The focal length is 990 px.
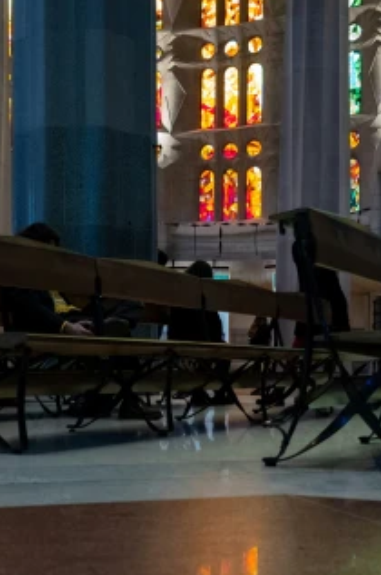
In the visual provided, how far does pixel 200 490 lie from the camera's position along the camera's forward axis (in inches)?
108

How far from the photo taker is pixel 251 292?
6.17 metres

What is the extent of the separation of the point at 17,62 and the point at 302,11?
384 inches

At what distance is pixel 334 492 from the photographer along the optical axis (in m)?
2.71

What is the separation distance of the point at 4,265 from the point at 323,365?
2.57m

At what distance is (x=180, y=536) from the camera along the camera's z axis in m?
1.99

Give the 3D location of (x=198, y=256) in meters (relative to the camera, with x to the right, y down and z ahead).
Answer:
(0.23, -0.83, 27.77)

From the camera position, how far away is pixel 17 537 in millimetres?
1978

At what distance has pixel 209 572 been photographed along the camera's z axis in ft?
5.39

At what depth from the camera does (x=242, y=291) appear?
609 cm

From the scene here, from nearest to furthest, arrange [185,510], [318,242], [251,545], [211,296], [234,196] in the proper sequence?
1. [251,545]
2. [185,510]
3. [318,242]
4. [211,296]
5. [234,196]

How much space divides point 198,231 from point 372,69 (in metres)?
6.45

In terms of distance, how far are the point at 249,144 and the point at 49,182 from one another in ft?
69.2

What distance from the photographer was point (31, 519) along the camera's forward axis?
2.22 m

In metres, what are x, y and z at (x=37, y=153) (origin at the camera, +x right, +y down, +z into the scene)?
(-1.26, -1.09, 8.36)

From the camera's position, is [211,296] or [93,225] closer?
[211,296]

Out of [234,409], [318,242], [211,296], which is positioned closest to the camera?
[318,242]

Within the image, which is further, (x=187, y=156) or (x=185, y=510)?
(x=187, y=156)

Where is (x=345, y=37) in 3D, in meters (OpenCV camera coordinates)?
(2.71, -4.33, 17.75)

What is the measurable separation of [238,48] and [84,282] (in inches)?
1005

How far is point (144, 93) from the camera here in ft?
28.4

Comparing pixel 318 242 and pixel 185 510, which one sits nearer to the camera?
pixel 185 510

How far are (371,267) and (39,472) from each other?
1538mm
